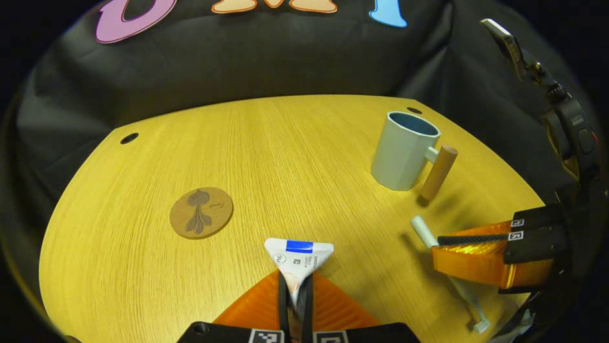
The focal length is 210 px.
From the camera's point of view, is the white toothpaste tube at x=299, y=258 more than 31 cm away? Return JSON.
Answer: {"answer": false}
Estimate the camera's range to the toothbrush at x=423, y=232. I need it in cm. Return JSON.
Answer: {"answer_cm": 15.8}
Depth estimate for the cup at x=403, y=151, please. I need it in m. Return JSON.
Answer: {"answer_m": 0.227}
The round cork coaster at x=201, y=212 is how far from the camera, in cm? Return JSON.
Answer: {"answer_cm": 22.3}
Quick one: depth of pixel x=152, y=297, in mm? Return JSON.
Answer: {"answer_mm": 124}
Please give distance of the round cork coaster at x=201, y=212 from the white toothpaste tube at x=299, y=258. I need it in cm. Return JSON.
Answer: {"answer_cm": 15.5}
